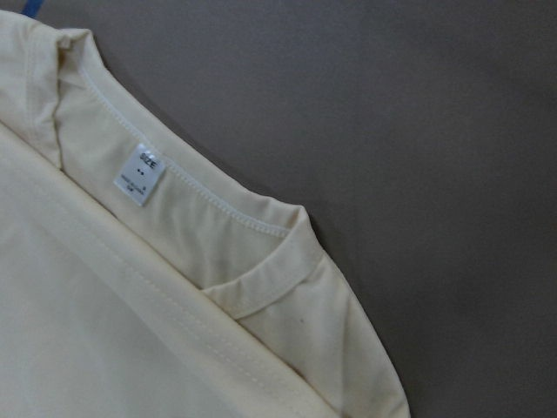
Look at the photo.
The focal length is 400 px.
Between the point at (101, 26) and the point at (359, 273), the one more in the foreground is the point at (359, 273).
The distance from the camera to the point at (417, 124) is 17 centimeters.
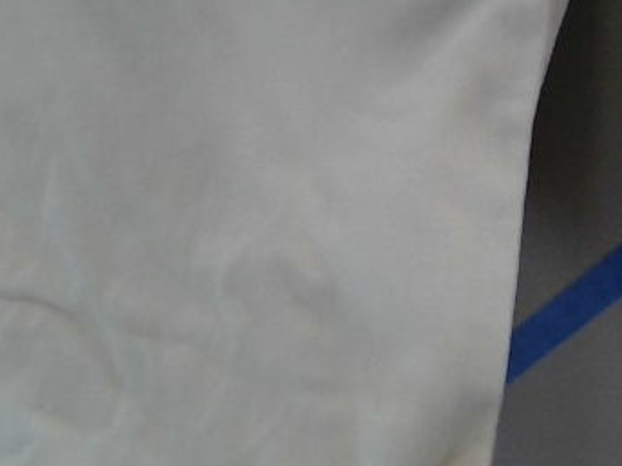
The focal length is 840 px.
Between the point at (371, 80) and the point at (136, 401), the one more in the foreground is the point at (371, 80).
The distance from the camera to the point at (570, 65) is 19 centimeters.
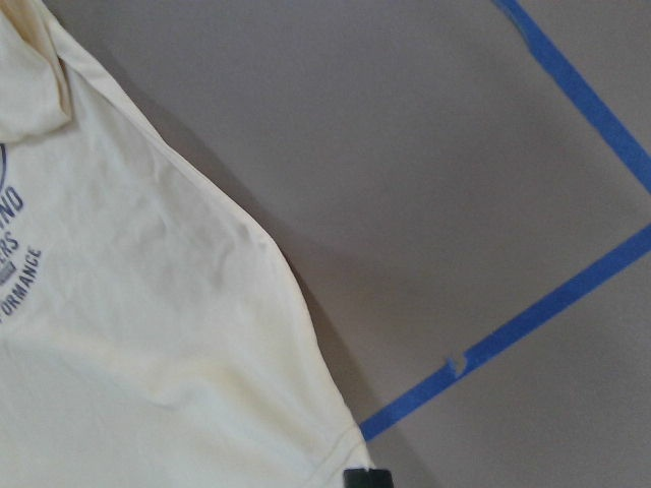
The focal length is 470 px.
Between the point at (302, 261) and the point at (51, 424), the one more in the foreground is the point at (302, 261).
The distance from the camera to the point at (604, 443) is 23 centimeters.
